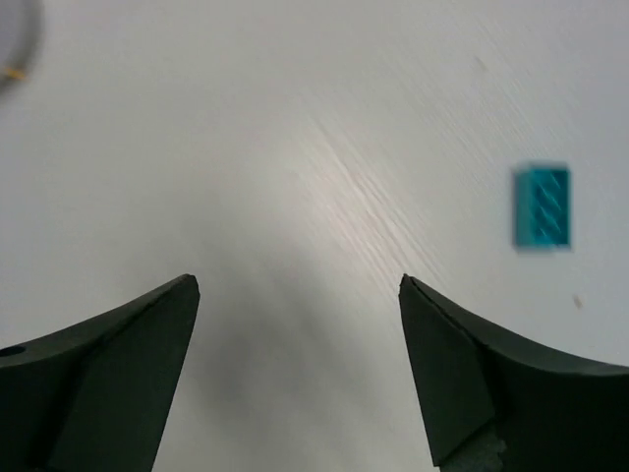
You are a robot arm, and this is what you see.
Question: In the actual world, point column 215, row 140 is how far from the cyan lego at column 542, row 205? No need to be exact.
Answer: 260 mm

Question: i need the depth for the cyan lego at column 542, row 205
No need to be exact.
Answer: 293 mm

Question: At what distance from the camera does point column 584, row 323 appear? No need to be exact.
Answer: 309 mm

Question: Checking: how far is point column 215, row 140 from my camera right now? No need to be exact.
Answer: 308 mm

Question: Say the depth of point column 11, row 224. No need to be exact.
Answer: 304 mm

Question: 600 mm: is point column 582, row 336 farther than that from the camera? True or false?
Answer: false

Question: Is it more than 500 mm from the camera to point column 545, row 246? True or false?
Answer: false

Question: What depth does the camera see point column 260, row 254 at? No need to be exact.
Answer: 307 mm

